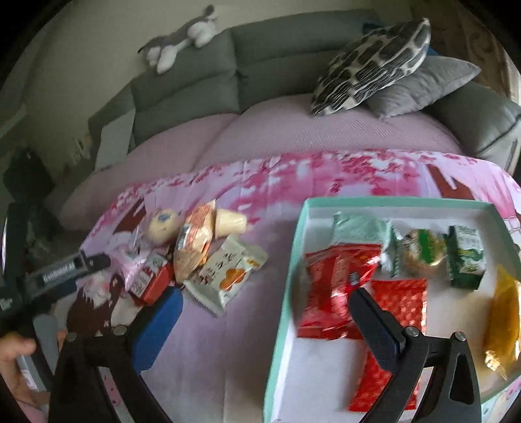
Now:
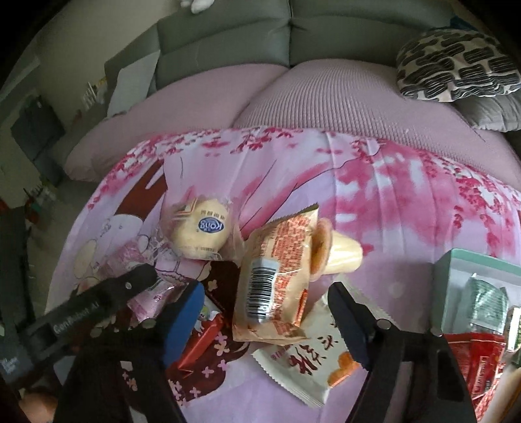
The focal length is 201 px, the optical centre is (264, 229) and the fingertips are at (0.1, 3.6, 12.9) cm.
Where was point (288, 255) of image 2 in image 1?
[197, 221]
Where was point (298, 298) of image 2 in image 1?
[203, 243]
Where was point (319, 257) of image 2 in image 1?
[215, 222]
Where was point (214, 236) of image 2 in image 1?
[167, 223]
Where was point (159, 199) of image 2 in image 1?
[141, 220]
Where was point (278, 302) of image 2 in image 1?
[189, 241]
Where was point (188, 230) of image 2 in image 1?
[153, 223]
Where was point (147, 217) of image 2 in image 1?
[134, 230]
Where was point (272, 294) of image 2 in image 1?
[185, 238]
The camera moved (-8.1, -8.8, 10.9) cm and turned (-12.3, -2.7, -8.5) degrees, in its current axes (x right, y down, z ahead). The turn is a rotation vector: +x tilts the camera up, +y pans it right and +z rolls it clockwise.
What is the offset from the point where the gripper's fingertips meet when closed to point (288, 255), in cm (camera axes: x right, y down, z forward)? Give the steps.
Same point in image 1: (197, 221)
Lens distortion: small
With the camera's turn undone = (197, 221) rotated by (12.3, 2.7, 8.5) degrees = (210, 168)
Disparity in y = 168 - 255 = -87 px
Pixels from centre = 168 - 229 = -61 px
Depth = (focal length * move down - pixels from centre * move ahead) / disparity = (201 * (-8.8) - (-61) * 10.9) / (-87) = (-1768.8 - (-664.9)) / (-87) = -1103.9 / (-87) = 12.7 cm
Right of the camera = (x - centre x) * depth / focal length = (288 - 264) * 12.7 / 201 = 1.5 cm
Down from the camera = (y - centre y) * depth / focal length = (255 - 229) * 12.7 / 201 = 1.6 cm
Offset = (right, down, depth) - fingertips = (1.5, 1.6, 12.7) - (0.1, 3.6, 12.9) = (1.4, -2.0, -0.2) cm
Between the fingers? no
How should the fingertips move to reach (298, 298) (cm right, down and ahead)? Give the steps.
Same point in image 1: (203, 243)
Lens distortion: small
With the camera's turn undone = (203, 243) rotated by (12.3, 2.7, 8.5) degrees = (214, 191)
Disparity in y = 191 - 298 = -107 px
Pixels from centre = 191 - 229 = -38 px
Depth = (focal length * move down - pixels from centre * move ahead) / disparity = (201 * (-8.8) - (-38) * 10.9) / (-107) = (-1768.8 - (-414.2)) / (-107) = -1354.6 / (-107) = 12.7 cm
Right of the camera ~ 2.3 cm
Down from the camera ~ 4.6 cm
Offset = (right, down, depth) - fingertips = (2.3, 4.6, 12.7) - (0.1, 3.6, 12.9) = (2.2, 1.0, -0.2) cm
Between the fingers? maybe
